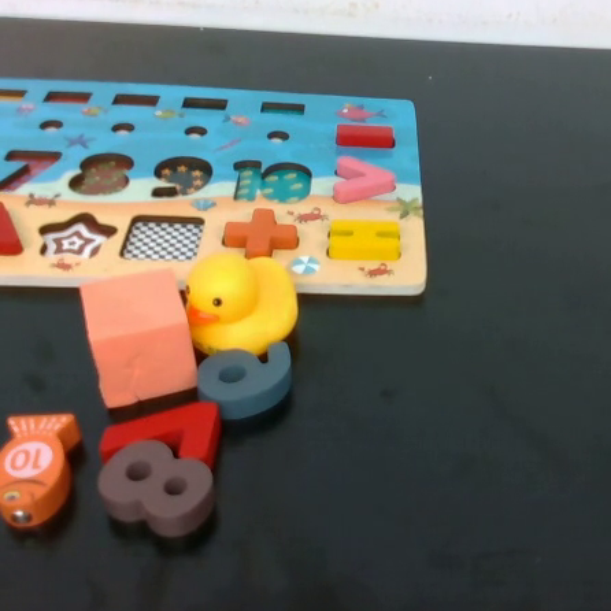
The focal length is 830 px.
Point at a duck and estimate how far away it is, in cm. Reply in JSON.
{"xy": [240, 304], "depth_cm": 29.7}
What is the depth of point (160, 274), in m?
0.297
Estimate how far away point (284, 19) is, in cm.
52.6
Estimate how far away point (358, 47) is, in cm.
51.1
